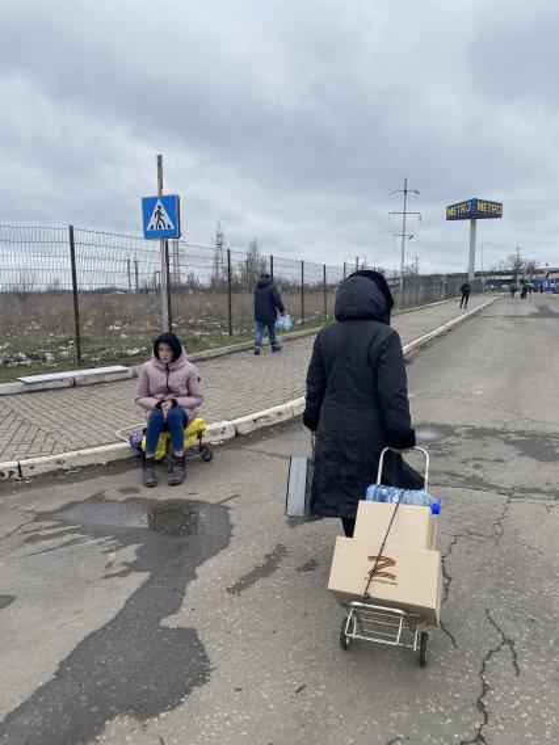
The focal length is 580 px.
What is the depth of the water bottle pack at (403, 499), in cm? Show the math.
Edge pixels: (367, 489), (441, 505)
Physical span ~ 39.5 cm
Span in pixels = sqrt((441 - 367)**2 + (505 - 489)**2) = 76 px
Depth = focal length * physical span / span in pixels = 580 * 39.5 / 76 = 301.4 cm
